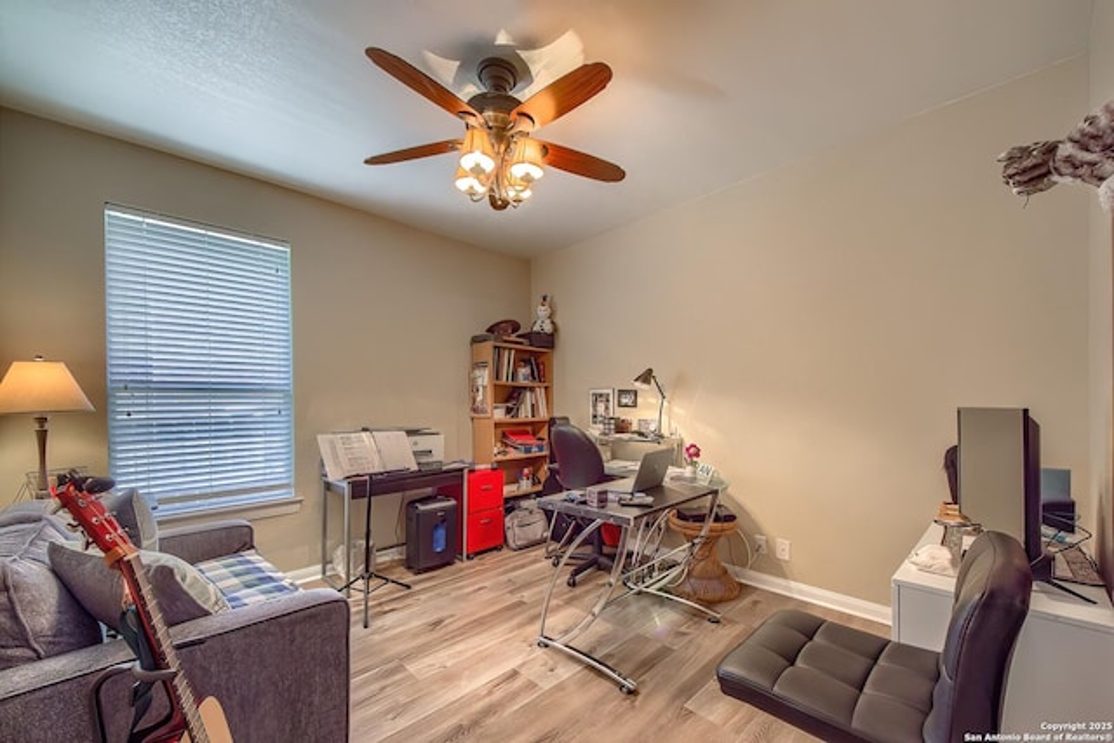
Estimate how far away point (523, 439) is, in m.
4.188
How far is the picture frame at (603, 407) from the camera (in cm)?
394.1
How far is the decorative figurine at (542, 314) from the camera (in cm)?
431.2
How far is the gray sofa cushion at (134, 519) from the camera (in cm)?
201.8
